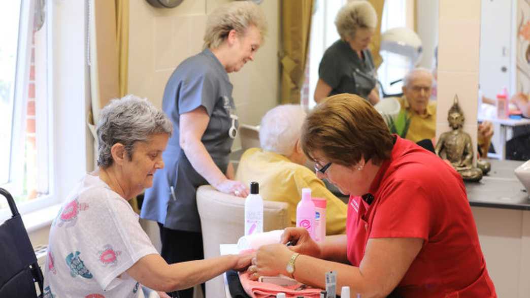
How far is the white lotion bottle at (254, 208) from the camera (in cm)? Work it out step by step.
Edge pixels: (253, 181), (253, 233)
True size ≈ 17.8 cm
Apparent size = 233 - 181 = 52 px
Focal length ≈ 720 px
Depth = focal length * true size / apparent size = 720 * 17.8 / 52 = 246.5 cm
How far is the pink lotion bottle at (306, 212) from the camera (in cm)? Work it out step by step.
Edge pixels: (308, 188), (306, 230)
True size ≈ 13.9 cm
Apparent size = sqrt((308 - 306)^2 + (230 - 188)^2) = 42 px
Depth = focal length * true size / apparent size = 720 * 13.9 / 42 = 238.3 cm
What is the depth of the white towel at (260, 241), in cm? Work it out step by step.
Edge pixels: (237, 245), (282, 235)
True size ≈ 14.0 cm
Apparent size = sqrt((282 - 237)^2 + (245 - 235)^2) = 46 px
Depth = focal length * true size / apparent size = 720 * 14.0 / 46 = 219.1 cm
